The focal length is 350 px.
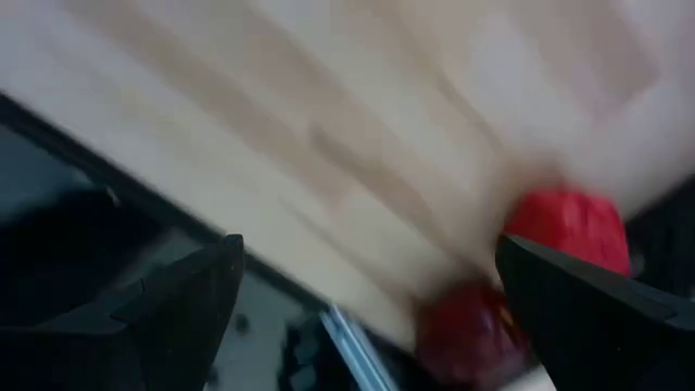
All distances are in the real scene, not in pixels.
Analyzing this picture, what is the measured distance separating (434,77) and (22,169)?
281 mm

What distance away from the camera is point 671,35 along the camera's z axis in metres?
0.204

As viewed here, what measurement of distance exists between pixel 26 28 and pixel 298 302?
25.5cm

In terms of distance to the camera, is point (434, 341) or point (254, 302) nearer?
point (434, 341)

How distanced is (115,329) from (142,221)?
234 millimetres

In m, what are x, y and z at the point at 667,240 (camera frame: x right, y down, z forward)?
(0.227, 0.032, 0.248)

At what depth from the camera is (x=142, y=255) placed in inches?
10.83

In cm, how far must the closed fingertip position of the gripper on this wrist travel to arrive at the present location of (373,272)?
18.4

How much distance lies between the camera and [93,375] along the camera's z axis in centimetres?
5.2

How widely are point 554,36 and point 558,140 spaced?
0.067 m

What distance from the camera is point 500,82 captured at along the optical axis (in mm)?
216

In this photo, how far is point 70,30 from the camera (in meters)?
0.201

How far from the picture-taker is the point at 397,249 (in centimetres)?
27.7

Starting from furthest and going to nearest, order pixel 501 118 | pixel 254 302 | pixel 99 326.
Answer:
pixel 254 302 → pixel 501 118 → pixel 99 326

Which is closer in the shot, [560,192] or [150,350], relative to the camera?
[150,350]

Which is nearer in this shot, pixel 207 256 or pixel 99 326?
pixel 99 326

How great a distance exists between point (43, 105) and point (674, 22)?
38.2 cm

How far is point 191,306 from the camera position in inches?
3.06

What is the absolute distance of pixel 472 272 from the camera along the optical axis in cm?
28.7

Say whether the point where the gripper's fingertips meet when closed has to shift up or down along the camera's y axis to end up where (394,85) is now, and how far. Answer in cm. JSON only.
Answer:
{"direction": "up", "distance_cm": 8.6}

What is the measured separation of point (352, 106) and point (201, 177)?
11.6 cm

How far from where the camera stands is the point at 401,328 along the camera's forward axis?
0.319m

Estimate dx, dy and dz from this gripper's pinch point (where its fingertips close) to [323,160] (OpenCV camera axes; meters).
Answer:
(-0.026, -0.042, 0.132)

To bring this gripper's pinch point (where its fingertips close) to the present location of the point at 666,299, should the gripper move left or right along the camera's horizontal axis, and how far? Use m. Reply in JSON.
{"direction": "right", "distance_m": 0.049}

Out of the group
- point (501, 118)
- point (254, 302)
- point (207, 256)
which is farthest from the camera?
point (254, 302)

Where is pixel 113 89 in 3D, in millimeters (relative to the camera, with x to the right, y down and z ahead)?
(-144, -65, 217)

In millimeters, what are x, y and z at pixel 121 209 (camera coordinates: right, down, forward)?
(-165, 10, 256)
